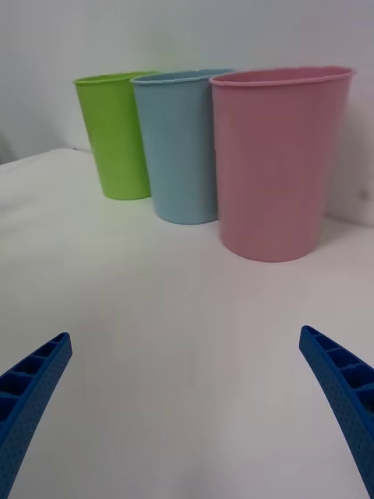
the pink bin located at [274, 148] real width ... 0.142 meters
the pink bin located at [274, 148] distance from lens ... 0.338 meters
the pink bin located at [274, 148] length estimate ... 0.264 meters
the light blue bin located at [175, 120] distance from the pink bin located at [274, 148] ... 0.162 meters
sensor-to-light blue bin located at [175, 120] distance ... 0.431 meters
